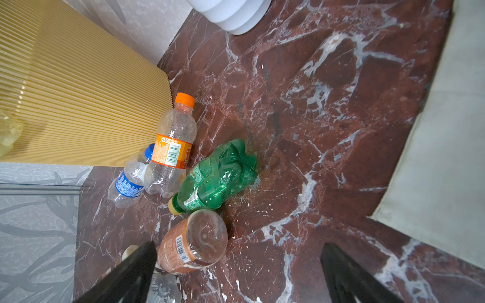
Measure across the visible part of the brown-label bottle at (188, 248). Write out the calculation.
True size ≈ 9.4 cm
Edges: (162, 268), (224, 222)
Apparent size = √((224 - 162)² + (268 - 222)²) = 77 px
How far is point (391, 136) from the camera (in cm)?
14.4
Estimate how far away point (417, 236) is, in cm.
12.2
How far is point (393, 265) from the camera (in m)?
0.13
